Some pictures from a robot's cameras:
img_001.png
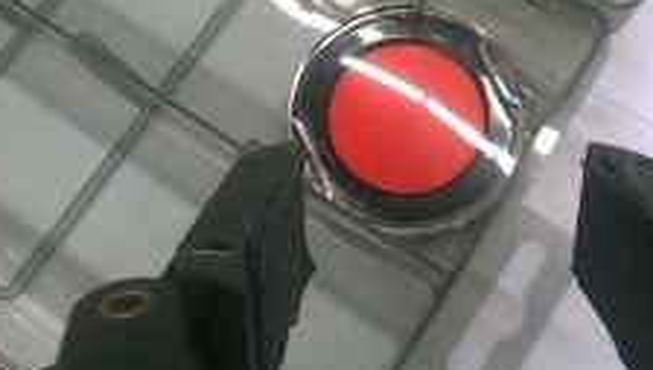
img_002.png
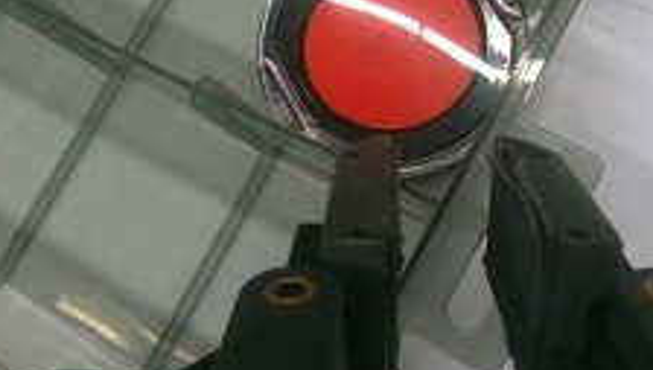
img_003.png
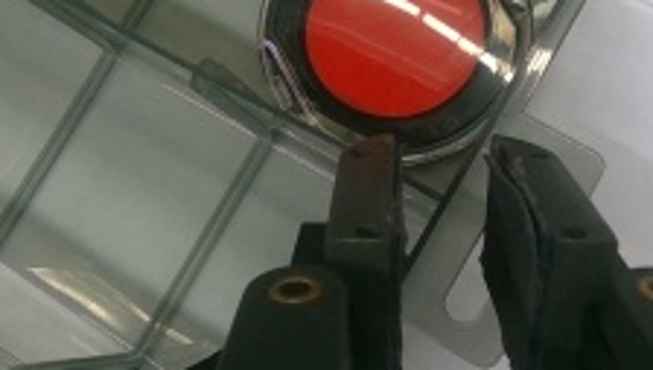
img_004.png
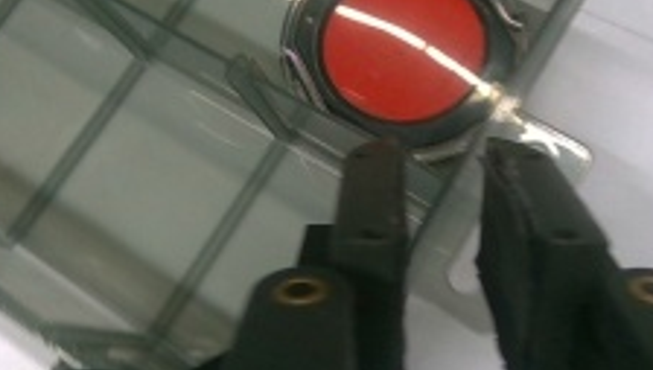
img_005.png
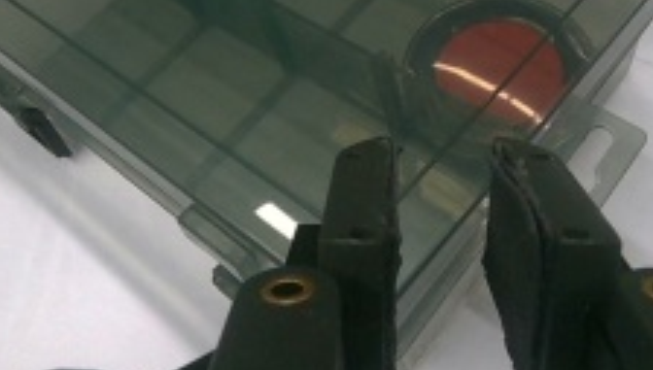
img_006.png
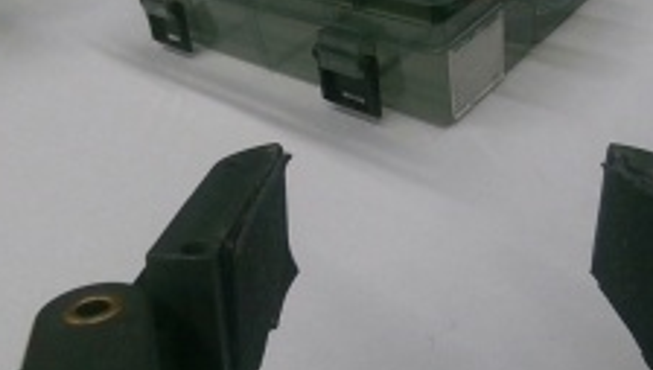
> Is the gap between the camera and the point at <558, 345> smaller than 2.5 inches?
no
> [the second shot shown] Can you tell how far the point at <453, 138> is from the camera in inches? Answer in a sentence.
The image puts the point at <453, 138> at a depth of 5.1 inches.
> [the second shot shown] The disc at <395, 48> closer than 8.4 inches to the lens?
yes
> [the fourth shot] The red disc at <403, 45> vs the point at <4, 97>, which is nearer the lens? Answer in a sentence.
Of the red disc at <403, 45> and the point at <4, 97>, nearest the camera position is the red disc at <403, 45>.
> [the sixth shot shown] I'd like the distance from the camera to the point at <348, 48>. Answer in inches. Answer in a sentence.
By my estimate, the point at <348, 48> is 8.7 inches from the camera.
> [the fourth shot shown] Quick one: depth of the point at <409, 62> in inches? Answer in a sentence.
The distance between the lens and the point at <409, 62> is 6.0 inches.
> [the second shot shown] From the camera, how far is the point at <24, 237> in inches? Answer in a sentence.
The camera sees the point at <24, 237> at a depth of 6.6 inches.
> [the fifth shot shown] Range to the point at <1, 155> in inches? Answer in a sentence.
The point at <1, 155> is at a depth of 9.6 inches.
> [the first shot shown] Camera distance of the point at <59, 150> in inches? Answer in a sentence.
The image puts the point at <59, 150> at a depth of 7.3 inches.
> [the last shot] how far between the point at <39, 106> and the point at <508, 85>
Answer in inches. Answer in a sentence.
The estimated distance from the point at <508, 85> to the point at <39, 106> is 8.3 inches.
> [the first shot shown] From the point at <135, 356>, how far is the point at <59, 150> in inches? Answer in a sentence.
The estimated distance from the point at <59, 150> to the point at <135, 356> is 5.3 inches.
